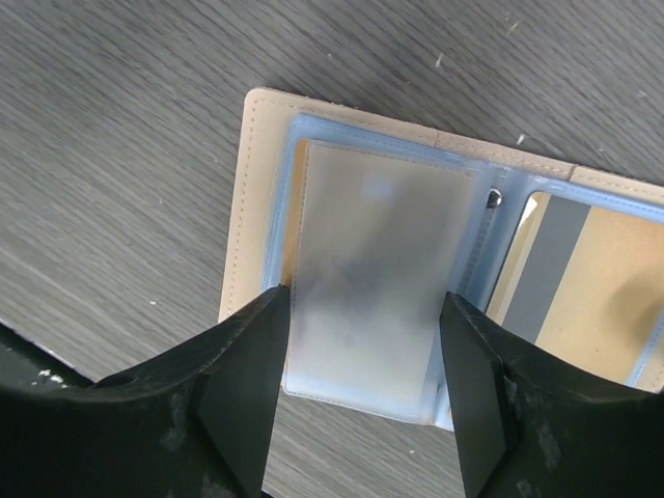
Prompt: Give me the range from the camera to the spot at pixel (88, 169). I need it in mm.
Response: Depth: 160 millimetres.

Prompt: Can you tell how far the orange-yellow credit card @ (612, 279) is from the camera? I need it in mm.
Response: Close to 136 millimetres.

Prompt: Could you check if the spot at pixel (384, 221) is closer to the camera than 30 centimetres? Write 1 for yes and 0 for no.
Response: 1

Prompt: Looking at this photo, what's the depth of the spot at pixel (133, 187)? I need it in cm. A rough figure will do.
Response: Around 16 centimetres.

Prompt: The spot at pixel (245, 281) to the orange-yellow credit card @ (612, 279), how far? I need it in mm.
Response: I get 123 millimetres.

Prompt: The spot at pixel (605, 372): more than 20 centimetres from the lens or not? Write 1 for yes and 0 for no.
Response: 0

